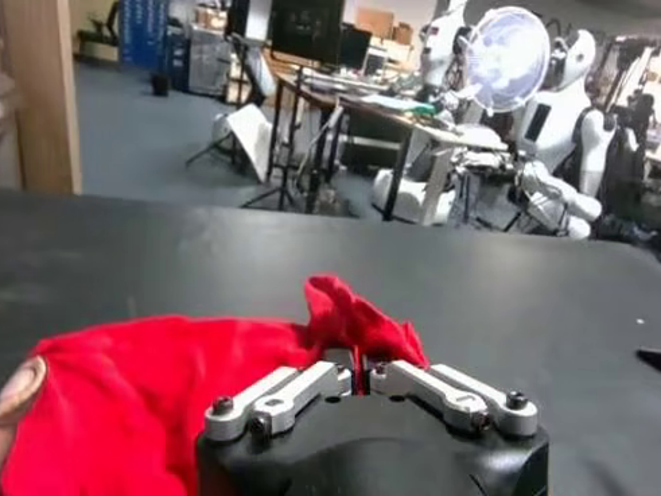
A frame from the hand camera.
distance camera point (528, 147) approximately 195 centimeters
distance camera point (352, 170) approximately 401 centimeters
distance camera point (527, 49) approximately 159 centimeters
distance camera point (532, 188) approximately 168 centimeters
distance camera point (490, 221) approximately 338 centimeters
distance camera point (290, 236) approximately 57 centimeters
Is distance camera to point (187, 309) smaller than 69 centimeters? yes
